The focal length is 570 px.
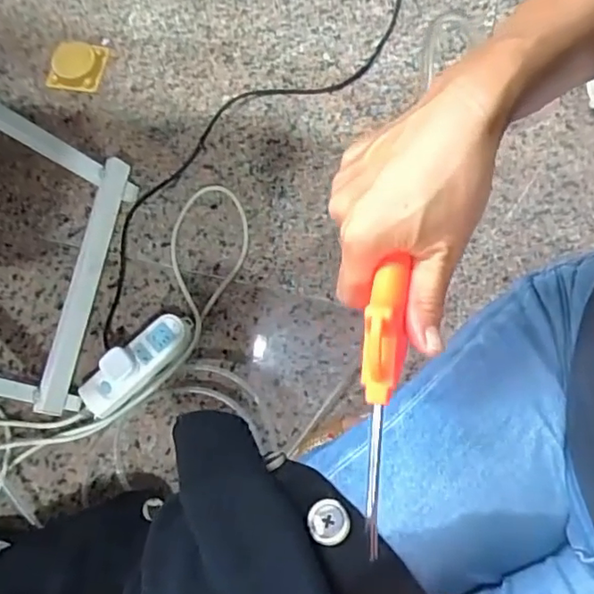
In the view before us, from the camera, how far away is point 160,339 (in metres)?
0.76

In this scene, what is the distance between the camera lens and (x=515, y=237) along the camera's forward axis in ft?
2.67

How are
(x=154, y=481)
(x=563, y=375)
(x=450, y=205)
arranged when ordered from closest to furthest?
(x=450, y=205) < (x=563, y=375) < (x=154, y=481)

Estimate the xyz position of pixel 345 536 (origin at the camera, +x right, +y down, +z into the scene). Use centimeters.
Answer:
(3.0, 14.7, 34.7)

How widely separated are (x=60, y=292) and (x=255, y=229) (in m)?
0.30

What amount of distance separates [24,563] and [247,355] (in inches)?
14.55

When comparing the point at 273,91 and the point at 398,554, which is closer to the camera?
the point at 398,554

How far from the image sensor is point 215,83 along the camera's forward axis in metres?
0.91

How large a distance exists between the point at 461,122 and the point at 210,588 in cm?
29.0

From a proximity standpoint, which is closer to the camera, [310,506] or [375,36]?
[310,506]

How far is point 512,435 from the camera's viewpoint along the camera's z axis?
38.2 centimetres

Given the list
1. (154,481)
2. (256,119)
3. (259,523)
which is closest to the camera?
(259,523)

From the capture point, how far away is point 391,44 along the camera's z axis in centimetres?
91.0

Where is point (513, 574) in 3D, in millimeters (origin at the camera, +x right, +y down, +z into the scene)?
(158, 203, 413)

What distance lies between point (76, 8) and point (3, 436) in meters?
0.70

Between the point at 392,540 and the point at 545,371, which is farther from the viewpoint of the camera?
the point at 545,371

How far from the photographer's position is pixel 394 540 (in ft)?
1.16

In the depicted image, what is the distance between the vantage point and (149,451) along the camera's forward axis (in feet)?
2.48

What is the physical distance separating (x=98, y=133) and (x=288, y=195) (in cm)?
31.9

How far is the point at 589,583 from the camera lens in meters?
0.39

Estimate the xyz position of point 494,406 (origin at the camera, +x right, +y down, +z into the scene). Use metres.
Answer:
(0.137, 0.076, 0.394)

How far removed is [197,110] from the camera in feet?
2.94

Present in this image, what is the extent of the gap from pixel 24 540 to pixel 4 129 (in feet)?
1.66
